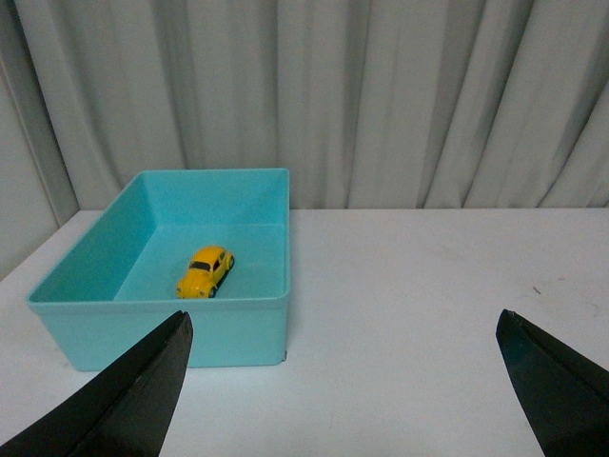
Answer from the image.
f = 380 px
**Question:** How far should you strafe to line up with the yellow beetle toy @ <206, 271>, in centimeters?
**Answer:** 12.7 cm to the left

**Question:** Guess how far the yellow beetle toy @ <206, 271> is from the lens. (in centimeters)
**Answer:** ~46.2 cm

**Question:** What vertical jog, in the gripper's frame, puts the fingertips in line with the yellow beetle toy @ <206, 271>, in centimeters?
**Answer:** 20.2 cm down

